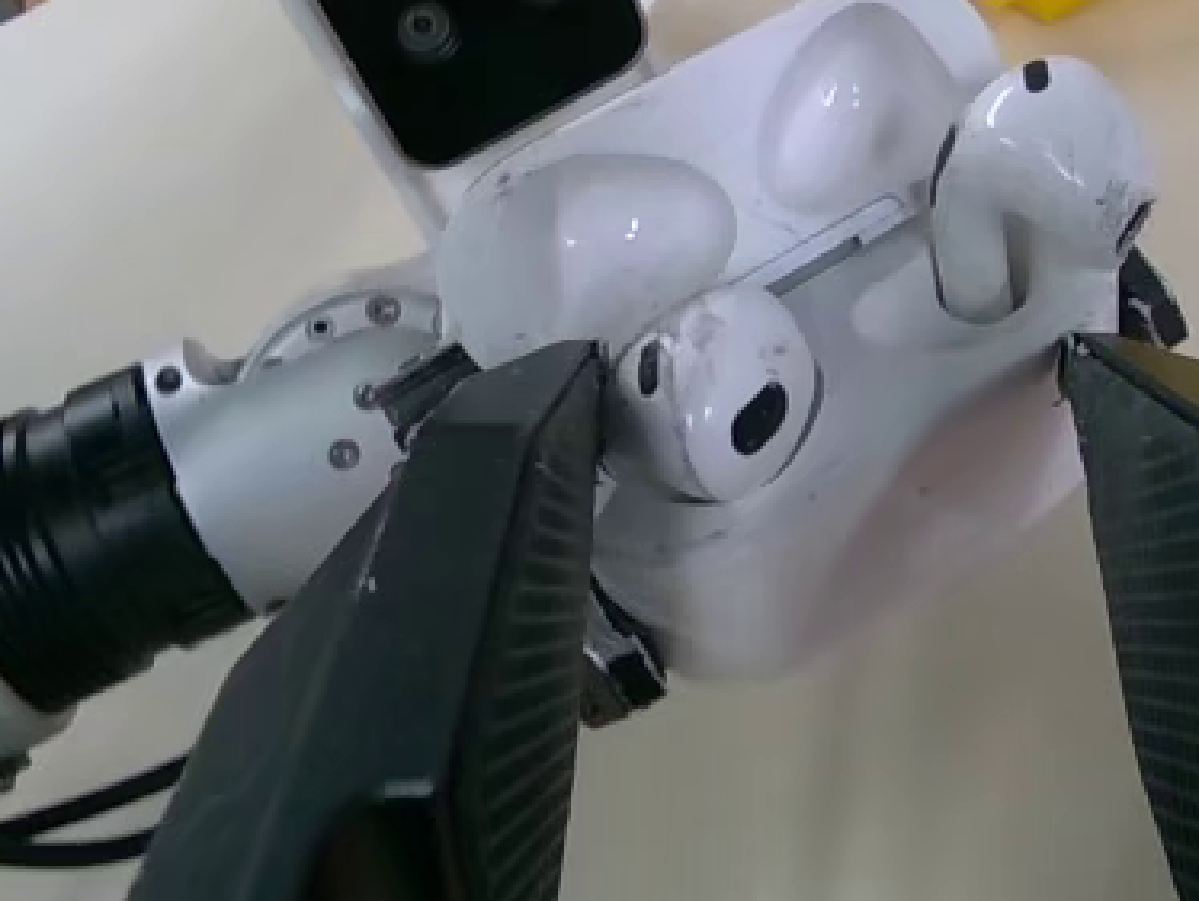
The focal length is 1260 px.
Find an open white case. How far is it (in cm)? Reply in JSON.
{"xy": [860, 476], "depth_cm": 11.3}
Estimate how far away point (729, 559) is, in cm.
11.1
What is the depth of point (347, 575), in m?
0.067
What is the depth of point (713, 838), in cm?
23.5
